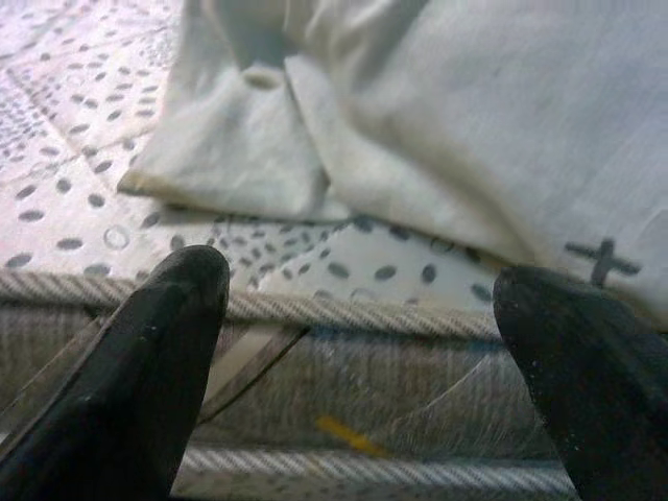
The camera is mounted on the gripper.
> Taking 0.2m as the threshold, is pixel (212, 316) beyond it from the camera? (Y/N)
N
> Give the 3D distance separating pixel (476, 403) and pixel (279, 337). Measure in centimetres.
roughly 7.3cm
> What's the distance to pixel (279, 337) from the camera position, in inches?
roughly 5.7in
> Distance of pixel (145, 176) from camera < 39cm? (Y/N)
Y
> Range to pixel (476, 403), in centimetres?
roughly 14.9cm
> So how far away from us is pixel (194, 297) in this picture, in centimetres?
roughly 7.9cm
